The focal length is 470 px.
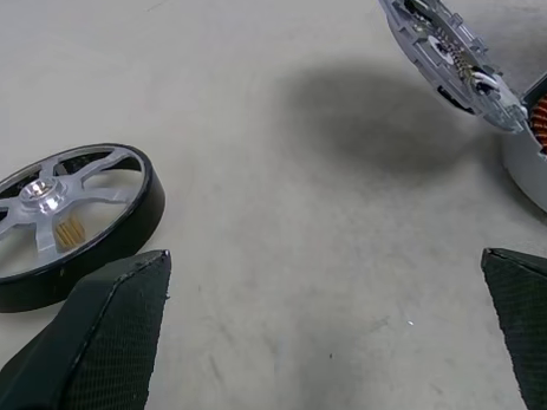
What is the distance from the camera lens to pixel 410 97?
0.256 meters

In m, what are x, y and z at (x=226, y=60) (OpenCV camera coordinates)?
(-0.028, -0.086, 0.280)

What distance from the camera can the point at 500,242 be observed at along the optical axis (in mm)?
198

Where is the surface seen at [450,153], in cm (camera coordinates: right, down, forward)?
(8.8, -2.6, 22.9)

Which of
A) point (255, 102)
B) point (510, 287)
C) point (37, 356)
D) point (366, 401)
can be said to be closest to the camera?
point (37, 356)

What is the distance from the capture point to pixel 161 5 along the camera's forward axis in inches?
12.66

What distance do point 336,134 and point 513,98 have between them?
3.23 inches

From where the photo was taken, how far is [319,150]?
23.1 cm

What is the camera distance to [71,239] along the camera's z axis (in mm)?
176

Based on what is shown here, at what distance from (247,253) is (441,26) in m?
0.124

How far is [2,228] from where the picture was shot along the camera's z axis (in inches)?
7.06

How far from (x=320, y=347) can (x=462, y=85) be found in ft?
0.352

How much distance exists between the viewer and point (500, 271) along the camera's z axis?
9.5cm

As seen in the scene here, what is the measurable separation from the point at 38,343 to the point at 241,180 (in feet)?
0.525

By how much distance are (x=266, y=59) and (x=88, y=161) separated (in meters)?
0.125

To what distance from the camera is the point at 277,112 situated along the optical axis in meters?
0.250

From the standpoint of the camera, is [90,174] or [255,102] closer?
[90,174]

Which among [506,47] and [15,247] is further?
[506,47]

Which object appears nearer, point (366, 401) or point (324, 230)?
point (366, 401)

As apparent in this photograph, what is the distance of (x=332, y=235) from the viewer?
200 millimetres

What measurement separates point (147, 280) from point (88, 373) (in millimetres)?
27

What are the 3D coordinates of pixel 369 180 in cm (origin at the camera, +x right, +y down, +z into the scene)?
(4.5, -1.2, 21.9)

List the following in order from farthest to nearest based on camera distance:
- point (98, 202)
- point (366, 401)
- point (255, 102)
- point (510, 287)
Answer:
point (255, 102), point (98, 202), point (366, 401), point (510, 287)
